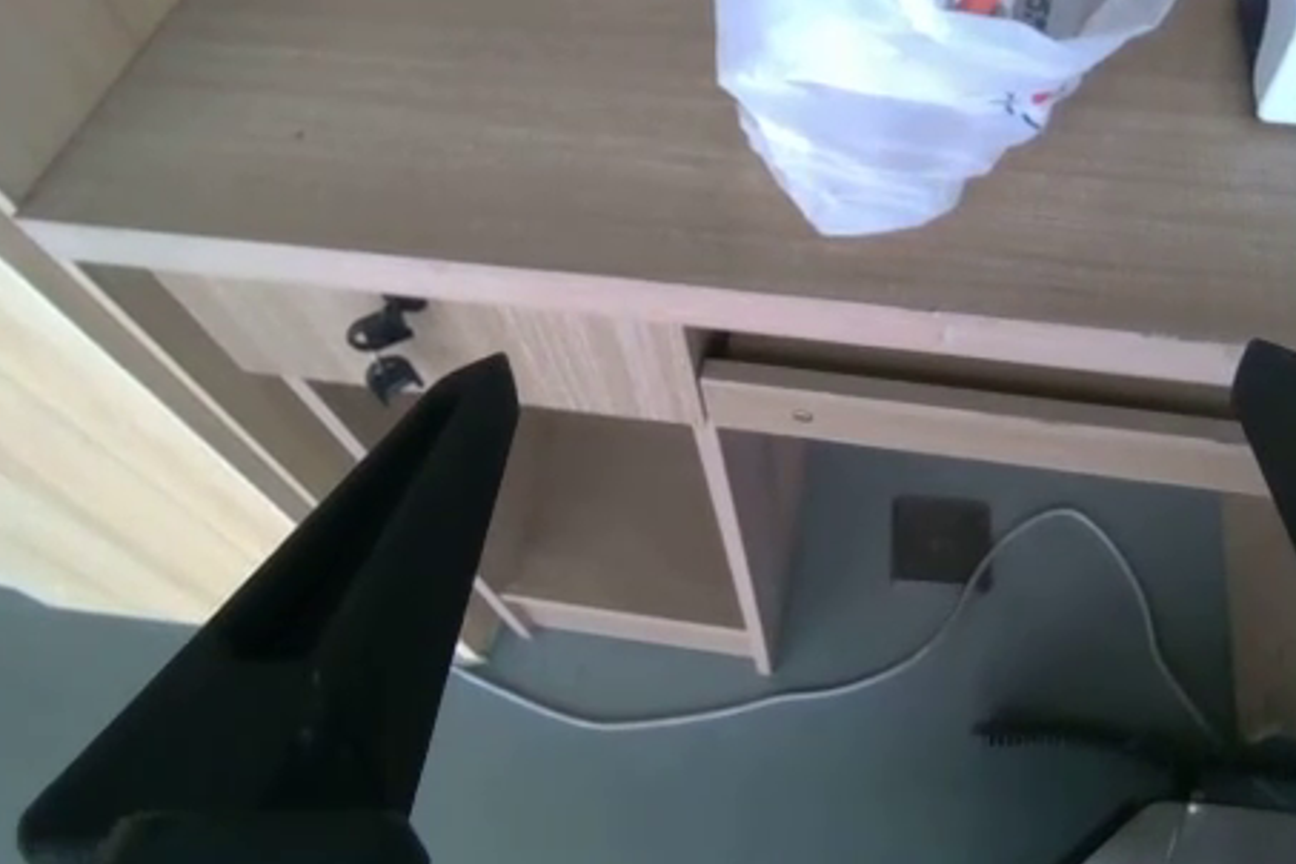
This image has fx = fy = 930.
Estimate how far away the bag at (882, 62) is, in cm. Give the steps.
Real size ~ 15.7 cm
Endpoints: (716, 62), (1102, 62)
Size in pixels = 1102 - 716 = 386 px
Distance = focal length * real size / size in pixels = 930 * 15.7 / 386 = 37.8 cm
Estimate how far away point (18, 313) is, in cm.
49.7
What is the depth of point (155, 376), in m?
0.556
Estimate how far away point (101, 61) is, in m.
0.486
